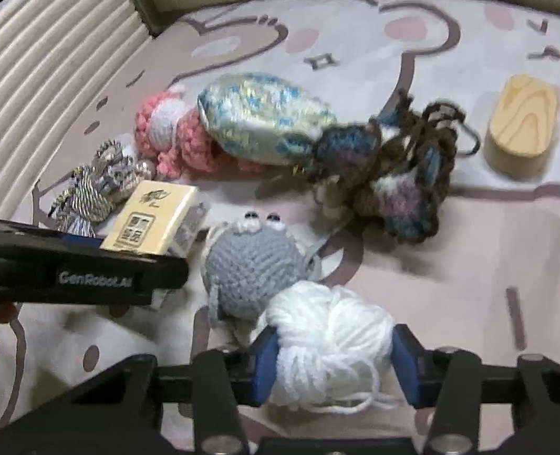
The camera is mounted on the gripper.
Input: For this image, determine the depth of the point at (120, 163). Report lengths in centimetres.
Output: about 29.3 centimetres
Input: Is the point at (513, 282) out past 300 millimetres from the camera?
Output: no
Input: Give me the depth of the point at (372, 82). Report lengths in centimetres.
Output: about 30.8 centimetres
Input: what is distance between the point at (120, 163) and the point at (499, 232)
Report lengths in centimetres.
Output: about 27.7 centimetres
